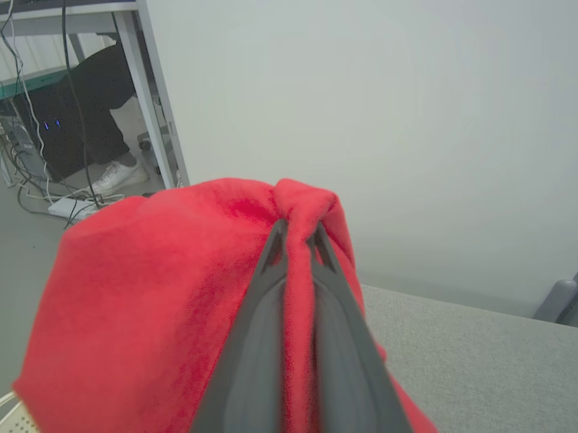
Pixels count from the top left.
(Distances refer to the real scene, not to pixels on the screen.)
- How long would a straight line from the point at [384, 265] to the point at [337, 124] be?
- 38.3 centimetres
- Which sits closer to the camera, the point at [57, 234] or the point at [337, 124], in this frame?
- The point at [337, 124]
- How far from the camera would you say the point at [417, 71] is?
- 49.0 centimetres
